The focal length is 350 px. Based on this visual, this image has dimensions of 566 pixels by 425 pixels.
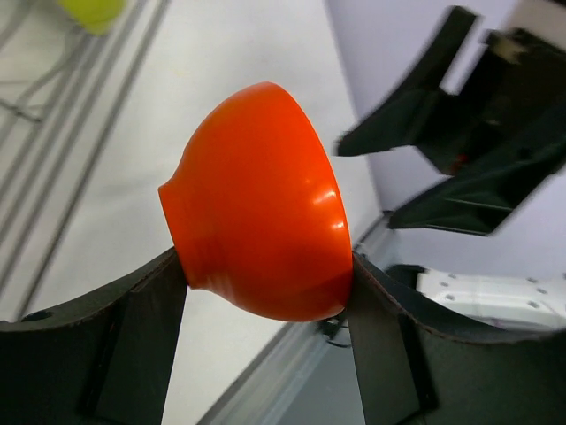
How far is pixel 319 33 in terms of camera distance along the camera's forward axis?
0.67 m

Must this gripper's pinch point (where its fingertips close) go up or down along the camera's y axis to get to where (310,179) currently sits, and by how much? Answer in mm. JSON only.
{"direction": "up", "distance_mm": 29}

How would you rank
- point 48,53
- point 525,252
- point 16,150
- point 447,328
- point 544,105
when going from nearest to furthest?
point 447,328, point 544,105, point 16,150, point 48,53, point 525,252

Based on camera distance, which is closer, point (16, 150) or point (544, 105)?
point (544, 105)

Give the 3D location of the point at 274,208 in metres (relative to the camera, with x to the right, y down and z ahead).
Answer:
(-0.002, -0.002, 0.115)

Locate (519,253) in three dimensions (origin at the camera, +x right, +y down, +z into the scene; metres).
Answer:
(0.507, 0.083, 0.730)

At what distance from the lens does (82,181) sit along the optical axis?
0.32 metres

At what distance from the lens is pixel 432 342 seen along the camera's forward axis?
0.06 m

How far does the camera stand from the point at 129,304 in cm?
8.7

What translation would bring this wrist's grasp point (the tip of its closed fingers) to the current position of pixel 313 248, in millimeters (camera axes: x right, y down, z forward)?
(17, -6, -33)

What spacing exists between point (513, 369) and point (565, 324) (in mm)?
514

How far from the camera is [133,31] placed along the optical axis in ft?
1.20

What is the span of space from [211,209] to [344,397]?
0.62 meters

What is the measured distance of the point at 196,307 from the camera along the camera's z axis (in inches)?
15.74

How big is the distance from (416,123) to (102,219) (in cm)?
28.8

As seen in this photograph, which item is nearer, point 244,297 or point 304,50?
point 244,297

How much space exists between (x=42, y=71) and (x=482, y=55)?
1.149 feet

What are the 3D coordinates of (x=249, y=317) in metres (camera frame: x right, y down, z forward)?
(-0.043, 0.137, 0.462)

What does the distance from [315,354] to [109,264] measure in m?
0.37

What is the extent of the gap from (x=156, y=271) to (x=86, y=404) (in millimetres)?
45

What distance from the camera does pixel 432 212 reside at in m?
0.21

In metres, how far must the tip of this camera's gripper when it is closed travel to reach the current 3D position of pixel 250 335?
0.34

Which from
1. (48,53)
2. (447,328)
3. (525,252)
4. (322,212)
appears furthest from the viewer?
(525,252)

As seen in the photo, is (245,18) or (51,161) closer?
(51,161)

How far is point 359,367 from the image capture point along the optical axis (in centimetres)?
11.7

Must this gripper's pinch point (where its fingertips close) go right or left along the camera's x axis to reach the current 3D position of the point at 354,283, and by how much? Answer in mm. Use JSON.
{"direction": "right", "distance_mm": 32}

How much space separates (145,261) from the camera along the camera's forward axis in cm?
35.6
